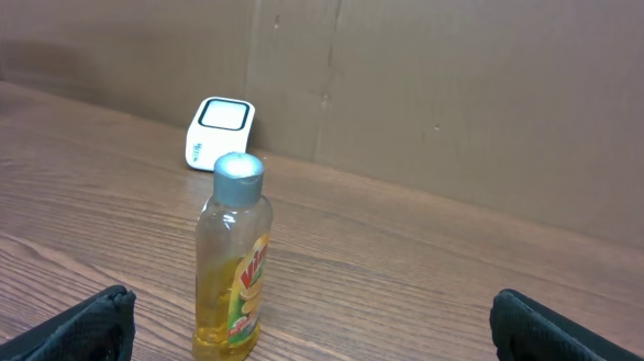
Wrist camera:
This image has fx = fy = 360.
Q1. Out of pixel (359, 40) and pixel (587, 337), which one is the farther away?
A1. pixel (359, 40)

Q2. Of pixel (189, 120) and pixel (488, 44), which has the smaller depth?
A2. pixel (488, 44)

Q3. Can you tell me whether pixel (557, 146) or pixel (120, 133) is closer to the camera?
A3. pixel (557, 146)

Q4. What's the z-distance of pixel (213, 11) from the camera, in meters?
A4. 0.605

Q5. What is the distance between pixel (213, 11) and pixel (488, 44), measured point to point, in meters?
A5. 0.448

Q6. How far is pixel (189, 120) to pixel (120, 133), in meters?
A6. 0.127

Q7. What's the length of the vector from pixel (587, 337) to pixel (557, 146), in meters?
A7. 0.576

